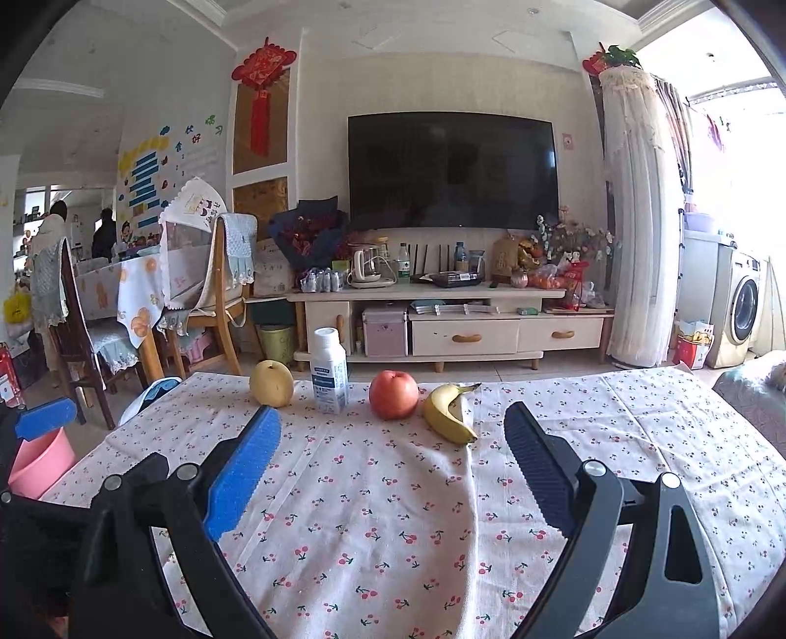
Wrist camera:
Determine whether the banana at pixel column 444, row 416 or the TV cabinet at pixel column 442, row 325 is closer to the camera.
banana
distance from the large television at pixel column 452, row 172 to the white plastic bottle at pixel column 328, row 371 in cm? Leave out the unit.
146.9
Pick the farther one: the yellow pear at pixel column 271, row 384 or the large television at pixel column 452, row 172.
large television
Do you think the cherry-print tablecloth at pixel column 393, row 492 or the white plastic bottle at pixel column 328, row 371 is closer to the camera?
cherry-print tablecloth
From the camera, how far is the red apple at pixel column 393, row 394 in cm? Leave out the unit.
44.4
